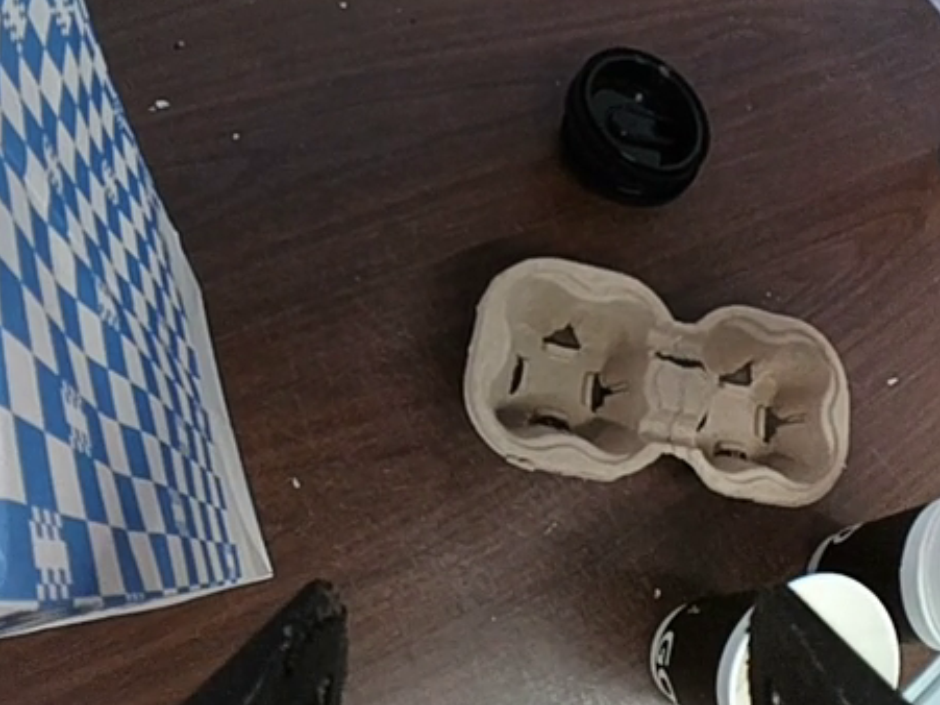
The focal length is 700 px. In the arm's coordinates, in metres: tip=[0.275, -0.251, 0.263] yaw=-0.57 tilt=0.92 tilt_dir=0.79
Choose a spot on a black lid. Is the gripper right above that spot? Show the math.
Black lid: at (636, 122)
Spot straight below the gripper: (412, 590)
Gap right in the picture ≈ 0.112 m
Gap up in the picture ≈ 0.267 m
Picture right, in the arm's axes = (cos(yaw), sin(yaw)) = (cos(-0.57), sin(-0.57)) = (0.842, -0.540)
Picture up, in the arm's axes = (-sin(yaw), cos(yaw)) = (0.540, 0.842)
Move = gap right × picture right + gap up × picture up = 0.112 × (0.842, -0.540) + 0.267 × (0.540, 0.842) = (0.238, 0.164) m
Goal = tip + move = (0.275, -0.251) + (0.238, 0.164) = (0.513, -0.087) m
Length of the move = √(0.238² + 0.164²) = 0.289 m
Lined up (within 0.02 m)? 0.289 ≥ 0.02, so no
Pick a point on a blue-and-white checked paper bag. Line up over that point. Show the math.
Blue-and-white checked paper bag: at (30, 309)
Spot straight below the gripper: (412, 590)
Gap right in the picture ≈ -0.083 m
Gap up in the picture ≈ 0.037 m
Picture right, in the arm's axes = (cos(yaw), sin(yaw)) = (cos(-0.57), sin(-0.57)) = (0.842, -0.540)
Picture up, in the arm's axes = (-sin(yaw), cos(yaw)) = (0.540, 0.842)
Move = gap right × picture right + gap up × picture up = -0.083 × (0.842, -0.540) + 0.037 × (0.540, 0.842) = (-0.050, 0.076) m
Goal = tip + move = (0.275, -0.251) + (-0.050, 0.076) = (0.225, -0.175) m
Length of the move = √((-0.050)² + 0.076²) = 0.091 m
Lined up before the move (within 0.02 m)? 0.091 ≥ 0.02, so no
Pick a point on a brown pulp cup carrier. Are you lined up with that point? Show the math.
Brown pulp cup carrier: at (586, 384)
Spot straight below the gripper: (412, 590)
Gap right in the picture ≈ 0.087 m
Gap up in the picture ≈ 0.112 m
Picture right, in the arm's axes = (cos(yaw), sin(yaw)) = (cos(-0.57), sin(-0.57)) = (0.842, -0.540)
Picture up, in the arm's axes = (-sin(yaw), cos(yaw)) = (0.540, 0.842)
Move = gap right × picture right + gap up × picture up = 0.087 × (0.842, -0.540) + 0.112 × (0.540, 0.842) = (0.134, 0.047) m
Goal = tip + move = (0.275, -0.251) + (0.134, 0.047) = (0.409, -0.204) m
Length of the move = √(0.134² + 0.047²) = 0.142 m
Lined up (within 0.02 m)? 0.142 ≥ 0.02, so no
